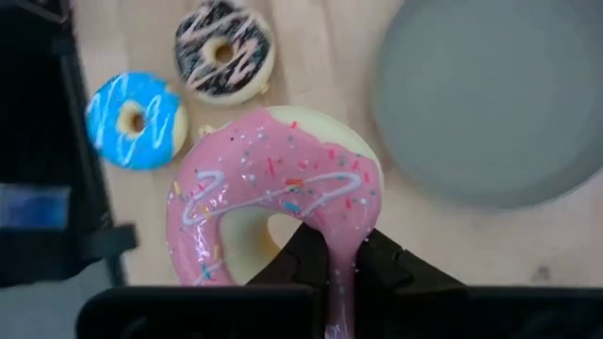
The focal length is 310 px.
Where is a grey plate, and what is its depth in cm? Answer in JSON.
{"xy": [488, 98], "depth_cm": 24.6}
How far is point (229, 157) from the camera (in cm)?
9.1
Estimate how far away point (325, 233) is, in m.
0.083
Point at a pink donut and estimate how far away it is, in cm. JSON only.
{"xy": [260, 165], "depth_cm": 8.9}
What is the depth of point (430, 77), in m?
0.250
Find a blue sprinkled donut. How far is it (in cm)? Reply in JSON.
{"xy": [137, 127], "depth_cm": 26.6}
